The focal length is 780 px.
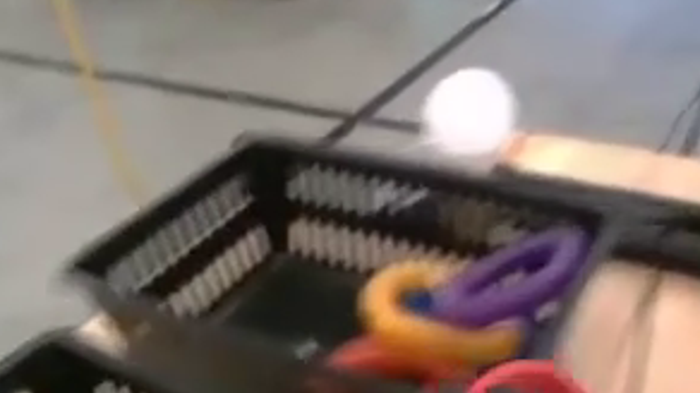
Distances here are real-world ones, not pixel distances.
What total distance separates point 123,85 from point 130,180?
36.49 inches

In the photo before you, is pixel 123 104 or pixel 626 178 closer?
pixel 626 178

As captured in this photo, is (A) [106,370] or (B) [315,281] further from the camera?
(B) [315,281]

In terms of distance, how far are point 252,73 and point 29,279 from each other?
145.6 centimetres

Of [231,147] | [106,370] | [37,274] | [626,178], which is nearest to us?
[106,370]

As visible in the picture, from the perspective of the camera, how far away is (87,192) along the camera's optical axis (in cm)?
253.1

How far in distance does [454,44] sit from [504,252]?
10.666 feet

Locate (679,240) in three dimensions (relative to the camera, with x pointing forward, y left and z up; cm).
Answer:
(56.8, -24.6, -3.3)

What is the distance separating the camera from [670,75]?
2.959 m

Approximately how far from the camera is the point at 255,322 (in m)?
0.306

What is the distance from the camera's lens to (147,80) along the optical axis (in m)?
3.348

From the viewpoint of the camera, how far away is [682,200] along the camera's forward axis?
633 mm

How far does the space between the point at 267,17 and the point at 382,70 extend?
0.946m

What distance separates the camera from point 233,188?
315mm

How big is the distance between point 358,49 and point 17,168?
1.484 m

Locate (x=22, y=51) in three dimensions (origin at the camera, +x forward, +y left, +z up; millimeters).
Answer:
(3768, 1520, 664)

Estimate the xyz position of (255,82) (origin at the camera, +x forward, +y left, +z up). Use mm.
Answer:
(3225, 379, 451)

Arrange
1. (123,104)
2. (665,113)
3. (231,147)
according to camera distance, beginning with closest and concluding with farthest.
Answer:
(231,147) → (665,113) → (123,104)

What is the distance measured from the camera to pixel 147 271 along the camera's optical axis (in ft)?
0.913

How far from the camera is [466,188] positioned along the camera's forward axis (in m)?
0.284

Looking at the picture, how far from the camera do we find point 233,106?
9.932ft

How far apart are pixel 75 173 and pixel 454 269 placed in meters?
2.549
